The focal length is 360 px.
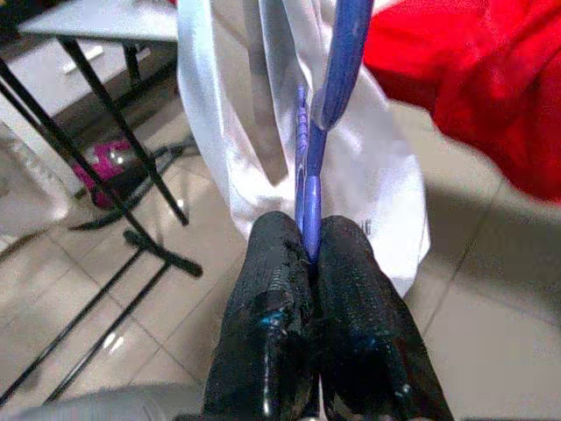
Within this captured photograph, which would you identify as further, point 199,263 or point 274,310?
point 199,263

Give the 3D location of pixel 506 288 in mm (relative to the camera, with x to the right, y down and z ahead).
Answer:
(545, 195, 849)

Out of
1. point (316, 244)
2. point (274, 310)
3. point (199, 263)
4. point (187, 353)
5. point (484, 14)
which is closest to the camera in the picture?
point (274, 310)

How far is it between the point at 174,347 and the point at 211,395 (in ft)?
3.181

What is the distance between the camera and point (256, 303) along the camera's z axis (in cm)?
6.1

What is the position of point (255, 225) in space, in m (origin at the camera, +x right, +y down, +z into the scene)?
(-0.006, 0.005, 0.089)

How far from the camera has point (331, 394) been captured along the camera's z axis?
6.1 cm

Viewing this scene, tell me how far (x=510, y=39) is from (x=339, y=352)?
0.869 ft

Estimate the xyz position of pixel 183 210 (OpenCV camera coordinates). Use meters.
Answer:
(-0.347, 0.013, 1.296)

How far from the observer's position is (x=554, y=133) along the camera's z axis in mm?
253

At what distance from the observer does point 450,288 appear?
0.877m

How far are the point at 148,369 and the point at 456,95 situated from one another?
93.3 centimetres

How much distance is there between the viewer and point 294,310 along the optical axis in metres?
0.061

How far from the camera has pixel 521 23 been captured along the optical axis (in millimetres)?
234

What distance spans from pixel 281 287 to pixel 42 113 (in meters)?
1.040

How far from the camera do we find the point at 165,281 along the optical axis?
3.601 ft

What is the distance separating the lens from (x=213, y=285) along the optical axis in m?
1.038

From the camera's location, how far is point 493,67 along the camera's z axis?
9.55 inches

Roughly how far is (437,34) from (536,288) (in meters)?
0.815

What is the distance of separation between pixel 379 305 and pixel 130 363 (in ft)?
3.397

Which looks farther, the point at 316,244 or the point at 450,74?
the point at 450,74

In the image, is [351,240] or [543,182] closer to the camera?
[351,240]

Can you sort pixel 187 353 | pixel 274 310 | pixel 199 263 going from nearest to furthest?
pixel 274 310, pixel 187 353, pixel 199 263
